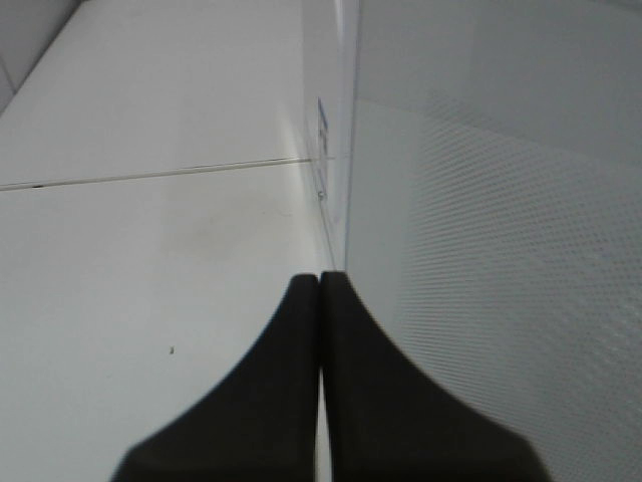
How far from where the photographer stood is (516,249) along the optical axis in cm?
16.9

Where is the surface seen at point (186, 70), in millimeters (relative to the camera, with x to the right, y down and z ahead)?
(-186, -207, 694)

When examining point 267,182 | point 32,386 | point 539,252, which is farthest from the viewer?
point 267,182

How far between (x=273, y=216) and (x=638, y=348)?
342 millimetres

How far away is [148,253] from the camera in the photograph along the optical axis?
419mm

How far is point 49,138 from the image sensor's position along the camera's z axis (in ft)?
1.824

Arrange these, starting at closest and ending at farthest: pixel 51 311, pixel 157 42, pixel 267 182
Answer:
pixel 51 311 → pixel 267 182 → pixel 157 42

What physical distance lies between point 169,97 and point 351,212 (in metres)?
0.451

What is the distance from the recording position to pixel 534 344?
0.583ft

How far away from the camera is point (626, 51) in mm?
118

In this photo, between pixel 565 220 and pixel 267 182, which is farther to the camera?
pixel 267 182

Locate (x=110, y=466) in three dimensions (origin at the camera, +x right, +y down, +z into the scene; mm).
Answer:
(-118, 140, 282)

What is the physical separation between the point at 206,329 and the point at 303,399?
303 millimetres

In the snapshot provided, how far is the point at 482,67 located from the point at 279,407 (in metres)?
0.127

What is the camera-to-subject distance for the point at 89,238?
436mm

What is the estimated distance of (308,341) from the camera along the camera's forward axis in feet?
0.289

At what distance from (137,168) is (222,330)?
233 mm

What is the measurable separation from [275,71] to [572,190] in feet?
1.950

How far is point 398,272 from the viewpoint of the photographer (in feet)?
0.786

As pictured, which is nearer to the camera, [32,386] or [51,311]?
[32,386]

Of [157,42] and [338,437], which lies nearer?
[338,437]

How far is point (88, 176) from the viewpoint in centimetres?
49.9

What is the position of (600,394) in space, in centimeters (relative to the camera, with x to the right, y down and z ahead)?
(9.0, 5.6, 16.0)
